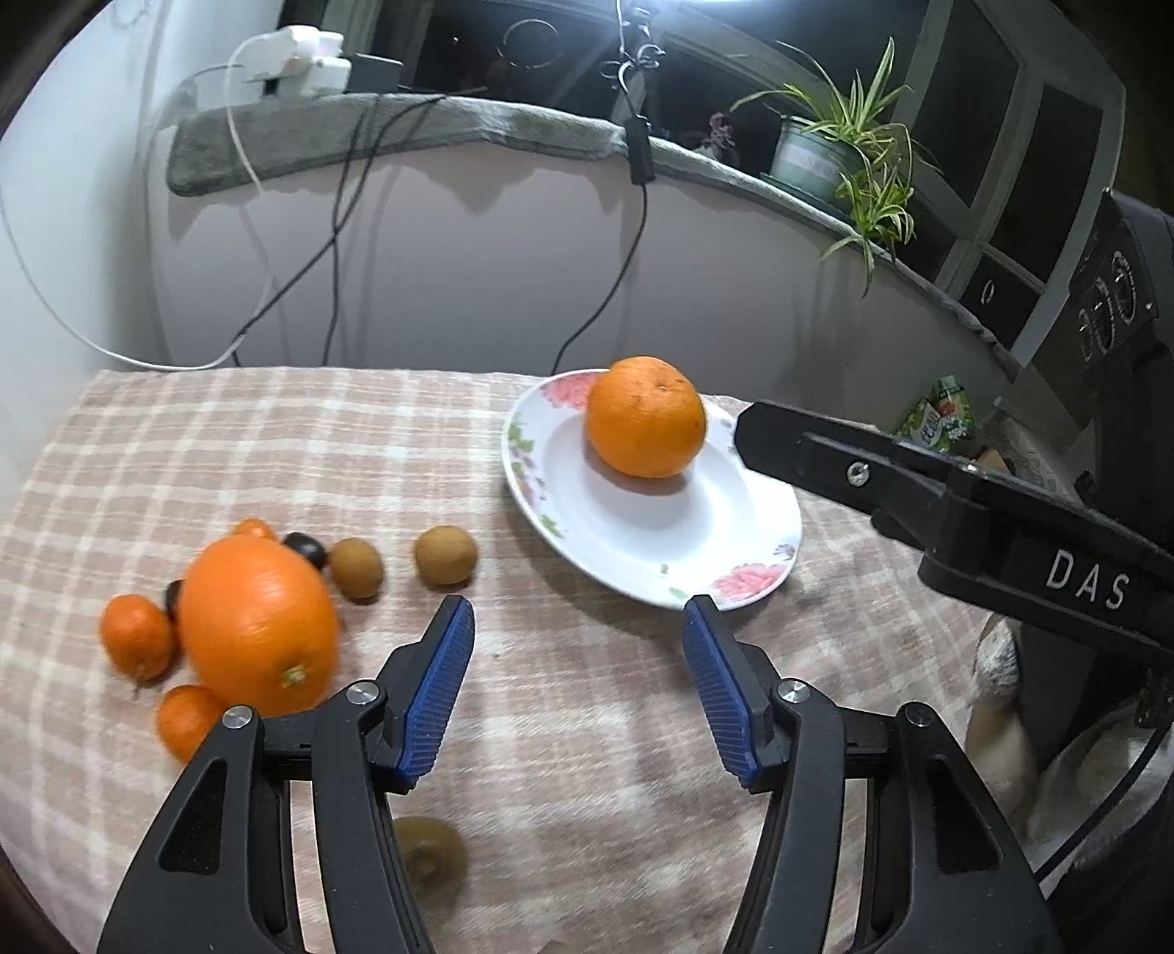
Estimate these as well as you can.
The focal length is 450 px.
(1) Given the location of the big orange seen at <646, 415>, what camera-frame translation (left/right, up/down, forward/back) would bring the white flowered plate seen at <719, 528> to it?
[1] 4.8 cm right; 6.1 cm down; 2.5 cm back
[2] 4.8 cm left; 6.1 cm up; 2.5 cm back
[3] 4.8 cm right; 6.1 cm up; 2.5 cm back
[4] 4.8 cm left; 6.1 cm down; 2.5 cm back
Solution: 2
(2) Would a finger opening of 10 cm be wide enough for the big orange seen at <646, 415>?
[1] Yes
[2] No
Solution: 1
